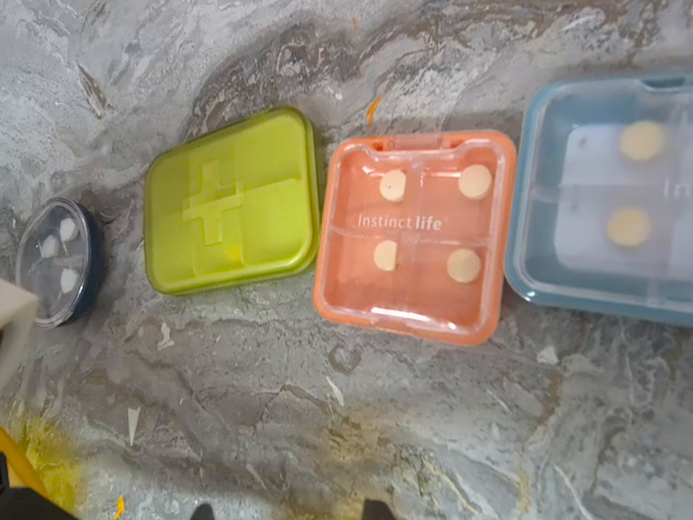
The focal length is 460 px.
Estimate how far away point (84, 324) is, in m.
0.29
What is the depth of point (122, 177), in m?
0.28
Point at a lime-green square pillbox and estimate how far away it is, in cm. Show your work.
Location: (232, 203)
Edge pixels: (218, 131), (242, 283)
Size in the image = sqrt((242 - 218)^2 + (283 - 131)^2) = 154 px
True size ≈ 6.9 cm
Depth = focal length * true size / size in the image = 460 * 6.9 / 154 = 20.6 cm
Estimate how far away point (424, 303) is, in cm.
16.2
